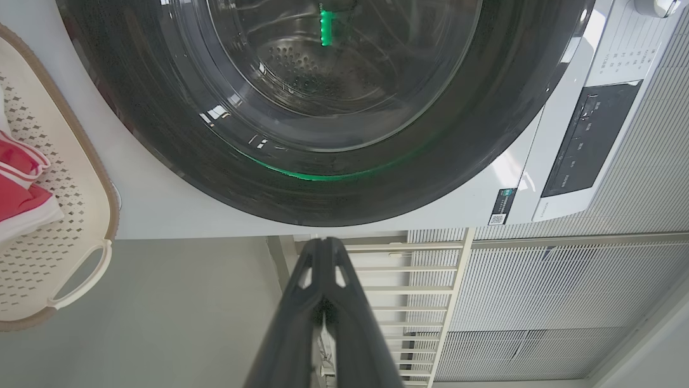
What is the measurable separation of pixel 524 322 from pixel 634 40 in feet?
6.97

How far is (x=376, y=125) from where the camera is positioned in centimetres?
42.5

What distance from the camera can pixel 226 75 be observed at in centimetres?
37.7

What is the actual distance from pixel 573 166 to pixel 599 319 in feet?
7.23

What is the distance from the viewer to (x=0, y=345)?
371mm

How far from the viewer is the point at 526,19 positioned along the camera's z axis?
31.6cm

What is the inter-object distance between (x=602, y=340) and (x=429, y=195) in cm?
269.4

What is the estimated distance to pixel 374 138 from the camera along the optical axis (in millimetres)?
429

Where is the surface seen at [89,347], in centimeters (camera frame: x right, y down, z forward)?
(-50.1, 30.0, 53.4)

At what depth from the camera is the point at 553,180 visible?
55.6cm

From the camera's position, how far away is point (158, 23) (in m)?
0.34

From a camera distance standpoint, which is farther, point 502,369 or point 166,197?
point 502,369

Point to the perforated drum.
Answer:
[311, 69]

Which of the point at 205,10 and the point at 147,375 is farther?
the point at 147,375

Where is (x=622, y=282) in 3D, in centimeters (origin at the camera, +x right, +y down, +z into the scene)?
(171.0, 54.1, 189.8)

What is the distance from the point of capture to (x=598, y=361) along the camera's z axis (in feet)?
7.58

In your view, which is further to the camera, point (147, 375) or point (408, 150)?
point (147, 375)

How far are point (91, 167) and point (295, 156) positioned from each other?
0.28 metres
